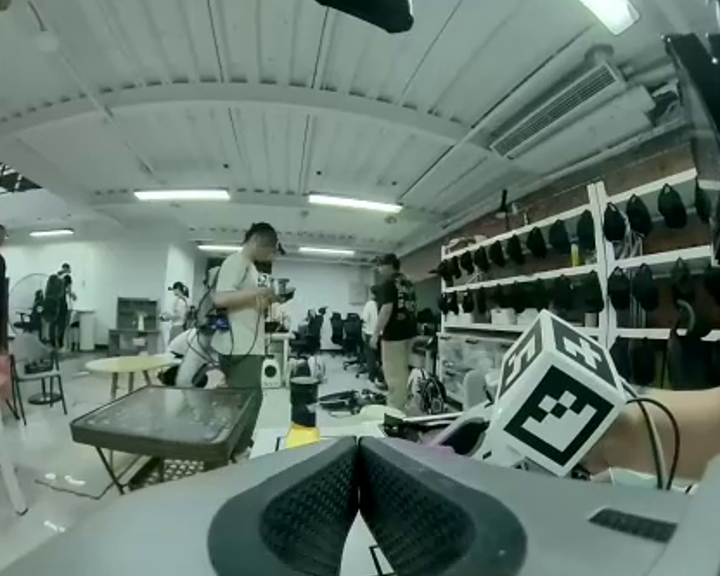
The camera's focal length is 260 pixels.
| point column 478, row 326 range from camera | 250.4 cm |
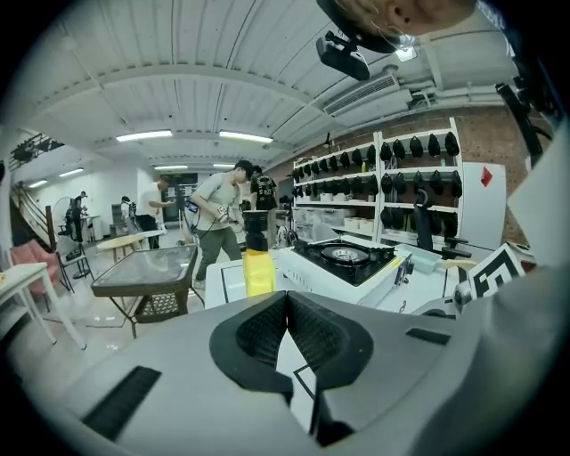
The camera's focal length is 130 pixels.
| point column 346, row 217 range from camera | 226.8 cm |
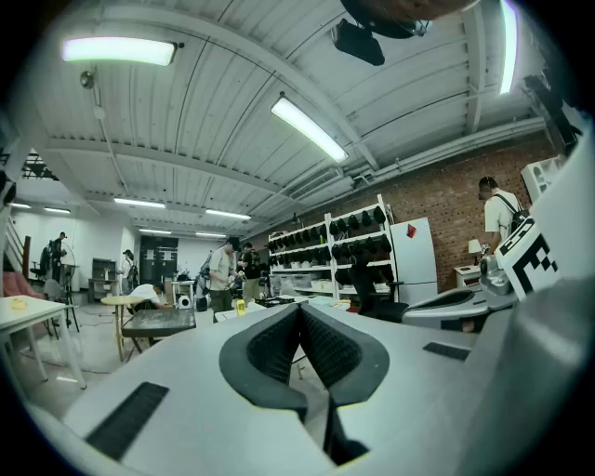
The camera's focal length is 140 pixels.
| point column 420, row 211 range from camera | 205.9 cm |
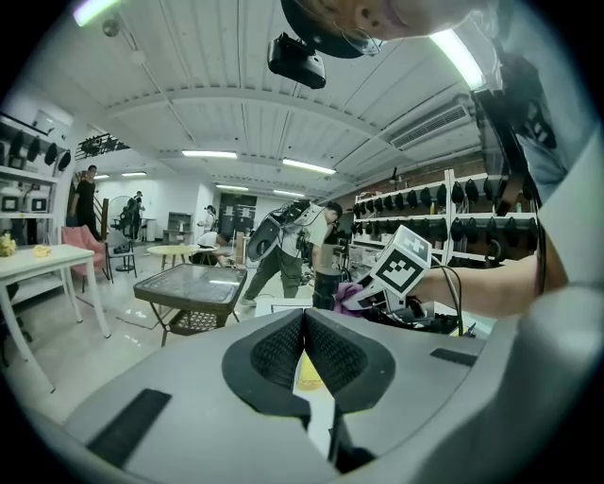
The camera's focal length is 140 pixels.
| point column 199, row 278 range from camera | 93.8 cm |
